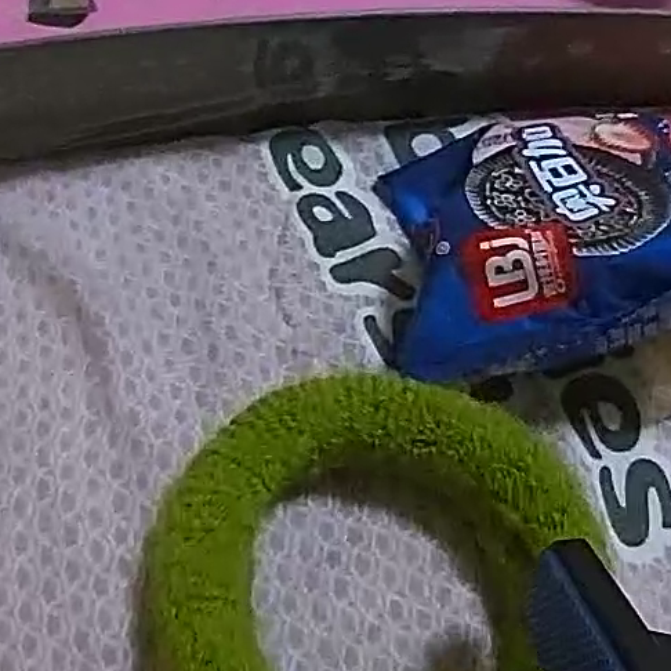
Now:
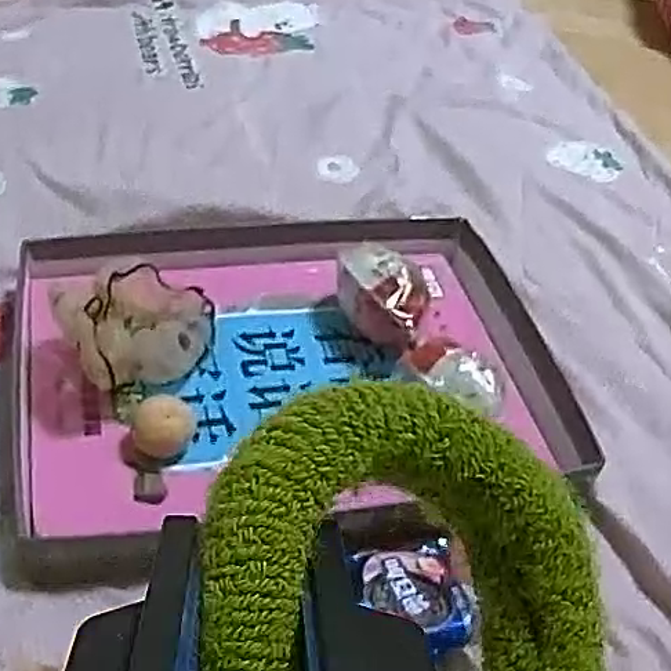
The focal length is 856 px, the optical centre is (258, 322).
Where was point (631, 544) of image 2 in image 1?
out of view
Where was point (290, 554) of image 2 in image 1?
moved
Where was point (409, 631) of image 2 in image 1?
on the gripper
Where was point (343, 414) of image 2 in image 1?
moved
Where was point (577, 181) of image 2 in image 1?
out of view
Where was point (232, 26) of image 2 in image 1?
out of view
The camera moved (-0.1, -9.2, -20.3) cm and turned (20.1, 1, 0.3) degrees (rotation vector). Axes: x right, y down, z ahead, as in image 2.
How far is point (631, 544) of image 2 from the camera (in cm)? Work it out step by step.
Match in image 1: out of view, so can't triangulate
Depth ≈ 40.8 cm
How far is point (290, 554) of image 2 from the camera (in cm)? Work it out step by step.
Match in image 1: it moved, so can't triangulate
Depth ≈ 10.7 cm
